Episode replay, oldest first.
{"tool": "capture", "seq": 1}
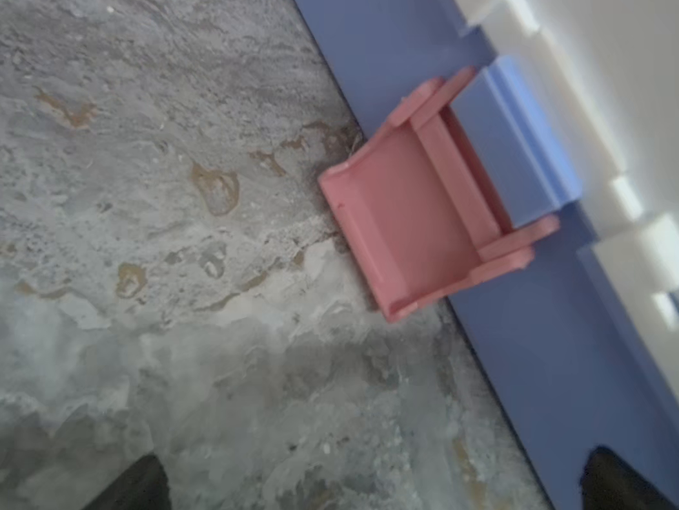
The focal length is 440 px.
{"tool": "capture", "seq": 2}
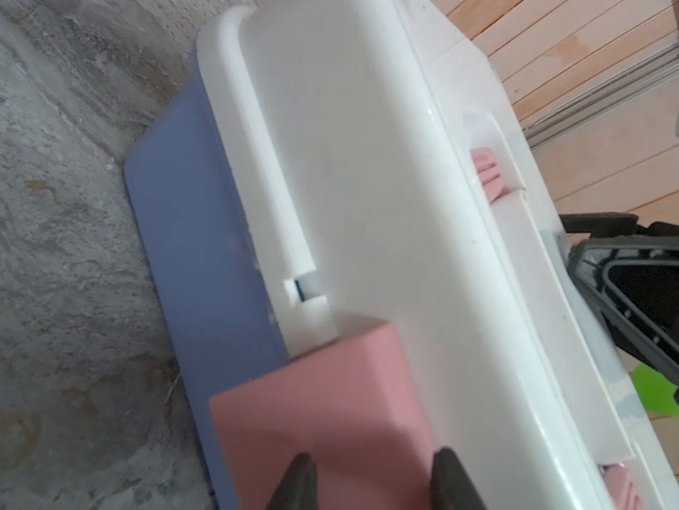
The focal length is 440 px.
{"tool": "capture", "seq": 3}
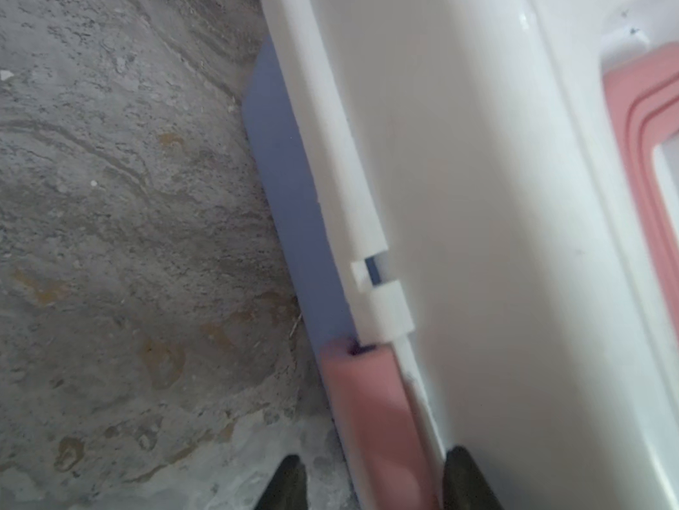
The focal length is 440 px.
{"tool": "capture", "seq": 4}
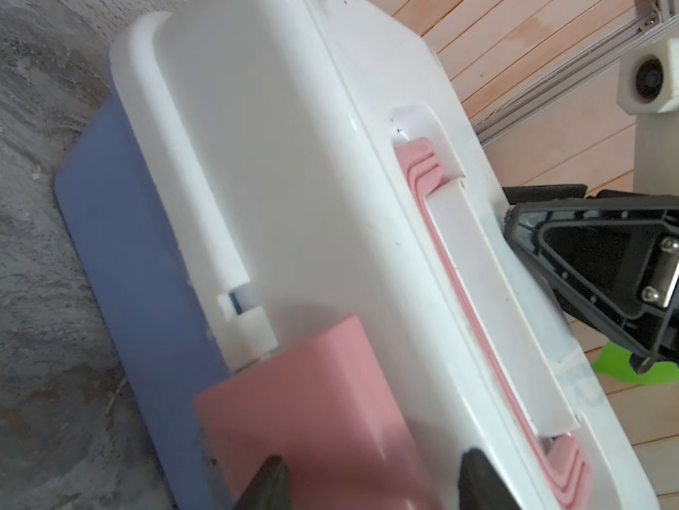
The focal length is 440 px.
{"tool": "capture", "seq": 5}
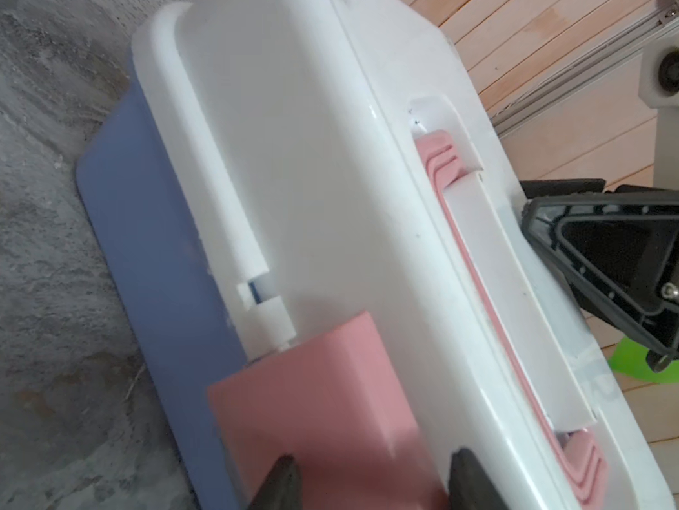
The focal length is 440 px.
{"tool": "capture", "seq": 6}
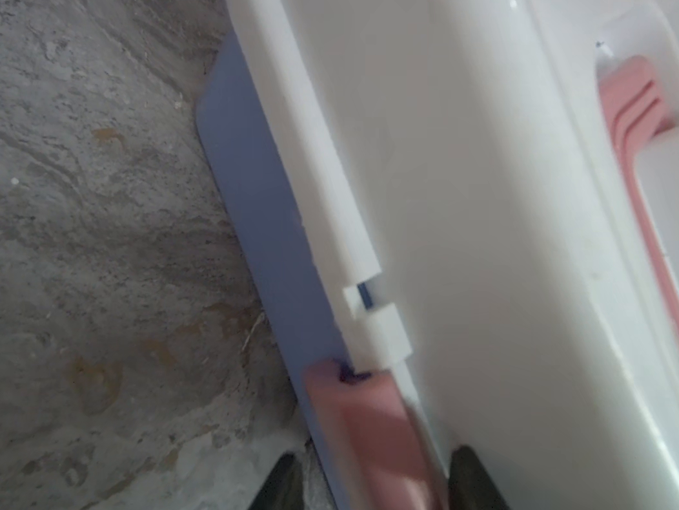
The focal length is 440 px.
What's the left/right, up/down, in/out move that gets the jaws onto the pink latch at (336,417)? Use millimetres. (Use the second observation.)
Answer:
8mm left, 5mm up and 11mm forward.
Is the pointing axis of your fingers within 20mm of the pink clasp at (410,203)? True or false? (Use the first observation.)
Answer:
False.
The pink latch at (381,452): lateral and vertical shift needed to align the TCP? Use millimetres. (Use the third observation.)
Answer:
2mm right and 1mm up.
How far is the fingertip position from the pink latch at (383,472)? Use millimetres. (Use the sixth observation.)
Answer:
~4mm.
